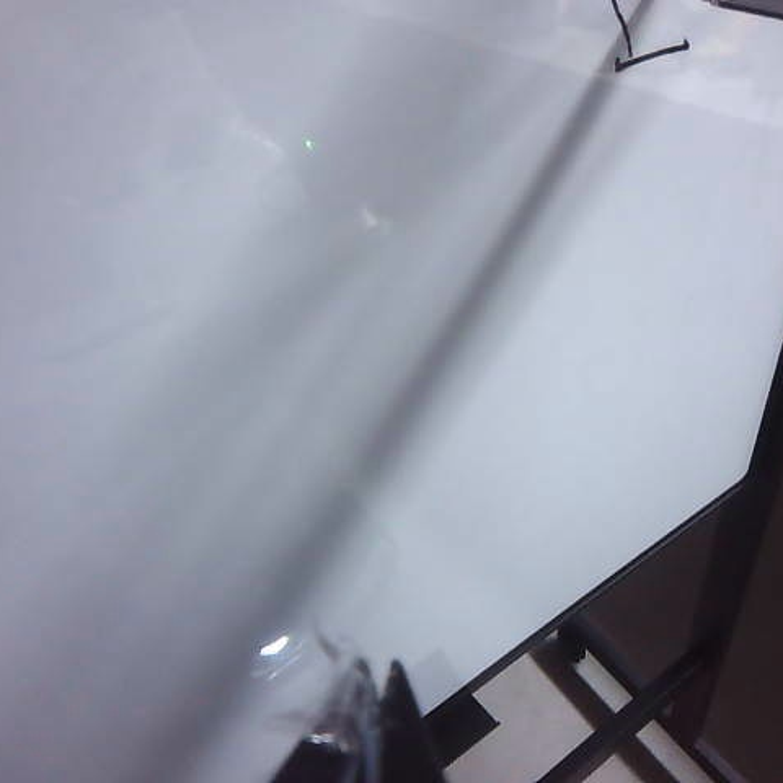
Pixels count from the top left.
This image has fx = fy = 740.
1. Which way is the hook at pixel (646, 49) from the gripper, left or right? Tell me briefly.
right
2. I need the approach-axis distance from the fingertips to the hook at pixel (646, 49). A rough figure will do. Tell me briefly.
28 cm more.
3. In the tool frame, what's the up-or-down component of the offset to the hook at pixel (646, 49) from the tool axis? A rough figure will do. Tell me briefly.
Shift 5 cm up to line up.
